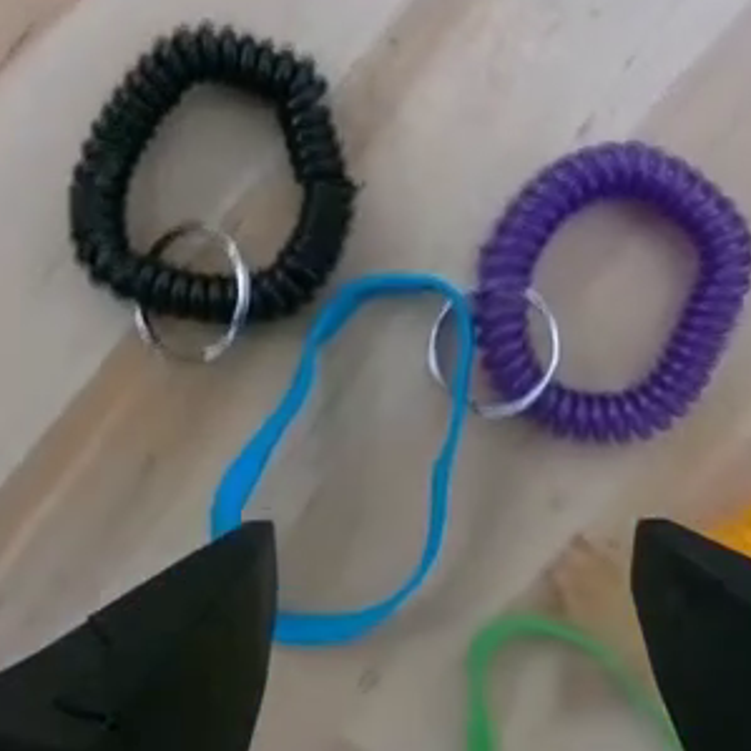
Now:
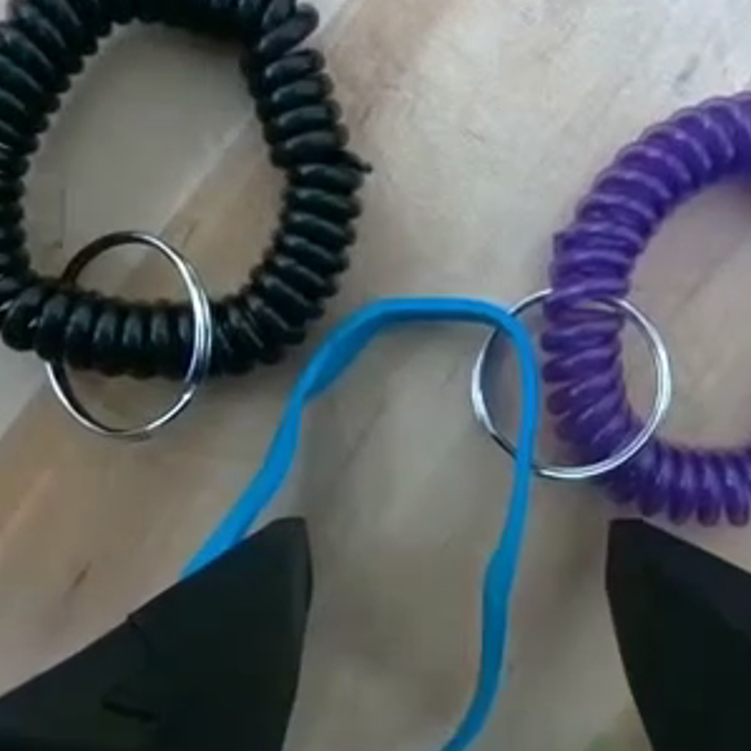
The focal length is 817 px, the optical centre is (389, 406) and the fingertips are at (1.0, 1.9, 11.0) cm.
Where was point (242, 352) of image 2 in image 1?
[269, 308]
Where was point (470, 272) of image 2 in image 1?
[431, 257]
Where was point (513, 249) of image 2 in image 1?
[461, 242]
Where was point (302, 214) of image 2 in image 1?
[313, 215]
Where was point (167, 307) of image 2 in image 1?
[220, 277]
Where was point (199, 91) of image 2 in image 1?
[247, 130]
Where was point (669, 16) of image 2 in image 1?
[576, 84]
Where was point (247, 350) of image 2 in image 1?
[273, 307]
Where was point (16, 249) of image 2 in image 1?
[121, 233]
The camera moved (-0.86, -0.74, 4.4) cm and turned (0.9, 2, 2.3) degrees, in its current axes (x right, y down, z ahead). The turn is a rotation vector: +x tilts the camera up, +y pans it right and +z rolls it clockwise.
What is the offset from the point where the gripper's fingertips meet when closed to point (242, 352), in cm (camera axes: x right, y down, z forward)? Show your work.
Same point in image 1: (269, 308)
Lens distortion: small
Corrected for the turn = (269, 308) rotated by (-0.9, -2, -2.3) degrees = (236, 326)
Parallax in y = 326 − 352 = -26 px
Pixels from centre = 326 − 406 = -80 px
Depth = (focal length × move down − pixels from centre × move ahead) ÷ parallax = (817 × (-0.74) − (-80) × 4.4) ÷ (-26) = (-604.58 − (-352)) ÷ (-26) = -252.58 ÷ (-26) = 9.7 cm
Right of the camera = (x − centre x) × depth ÷ focal length = (242 − 389) × 9.7 ÷ 817 = -1.7 cm
Down from the camera = (y − centre y) × depth ÷ focal length = (352 − 406) × 9.7 ÷ 817 = -0.6 cm
Offset = (right, down, depth) − fingertips = (-1.7, -0.6, 9.7) − (1.0, 1.9, 11.0) = (-2.7, -2.5, -1.3) cm
Would the fingertips close on that exact spot? no
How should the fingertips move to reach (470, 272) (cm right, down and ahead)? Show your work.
Same point in image 1: (431, 257)
Lens distortion: small
Corrected for the turn = (431, 257) rotated by (-0.9, -2, -2.3) degrees = (397, 269)
Parallax in x = 397 − 470 = -73 px
Pixels from centre = 397 − 389 = 8 px
Depth = (focal length × move right − pixels from centre × move ahead) ÷ parallax = (817 × (-0.86) − 8 × 4.4) ÷ (-73) = (-702.62 − 35.2) ÷ (-73) = -737.82 ÷ (-73) = 10.1 cm
Right of the camera = (x − centre x) × depth ÷ focal length = (470 − 389) × 10.1 ÷ 817 = 1.0 cm
Down from the camera = (y − centre y) × depth ÷ focal length = (272 − 406) × 10.1 ÷ 817 = -1.7 cm
Offset = (right, down, depth) − fingertips = (1.0, -1.7, 10.1) − (1.0, 1.9, 11.0) = (0.0, -3.6, -0.9) cm
Would the fingertips close on that exact spot? no
